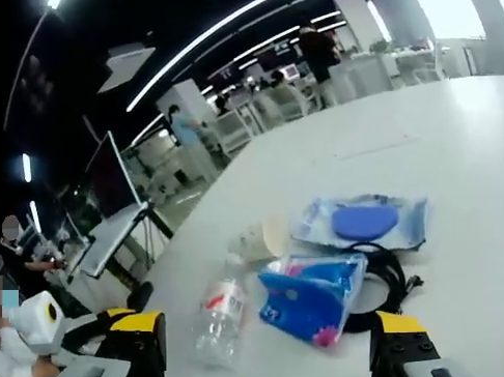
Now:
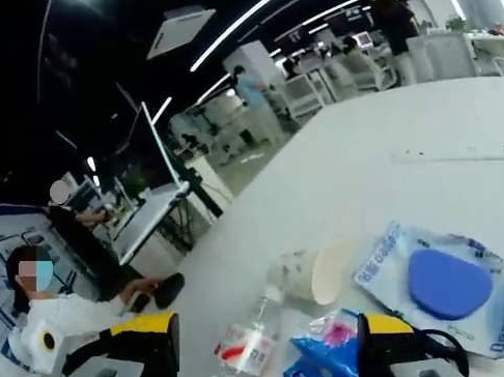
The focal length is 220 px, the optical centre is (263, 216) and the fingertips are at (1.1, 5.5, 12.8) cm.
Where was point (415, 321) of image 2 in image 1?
[344, 245]
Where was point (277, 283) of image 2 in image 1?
[238, 251]
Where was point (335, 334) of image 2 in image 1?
[291, 272]
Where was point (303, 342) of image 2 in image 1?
[268, 276]
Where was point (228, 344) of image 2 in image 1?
[209, 298]
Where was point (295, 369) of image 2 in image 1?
[267, 307]
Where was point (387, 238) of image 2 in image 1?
[312, 207]
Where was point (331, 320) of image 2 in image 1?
[284, 263]
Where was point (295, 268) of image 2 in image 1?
[249, 234]
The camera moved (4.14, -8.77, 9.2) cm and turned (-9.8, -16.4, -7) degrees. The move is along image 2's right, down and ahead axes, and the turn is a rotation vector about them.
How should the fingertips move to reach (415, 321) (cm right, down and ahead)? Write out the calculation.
Match in image 1: (344, 245)
Lens distortion: too large to triangulate
Estimated depth ≈ 15.6 cm
Right of the camera ≈ 14.6 cm
Down from the camera ≈ 10.1 cm
Offset = (right, down, depth) - fingertips = (14.6, 10.1, 15.6) - (1.1, 5.5, 12.8) = (13.5, 4.6, 2.8) cm
Between the fingers? no
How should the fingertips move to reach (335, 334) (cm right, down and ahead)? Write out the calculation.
Match in image 1: (291, 272)
Lens distortion: too large to triangulate
Estimated depth ≈ 19.9 cm
Right of the camera ≈ 7.6 cm
Down from the camera ≈ 12.4 cm
Offset = (right, down, depth) - fingertips = (7.6, 12.4, 19.9) - (1.1, 5.5, 12.8) = (6.5, 6.9, 7.1) cm
Between the fingers? no
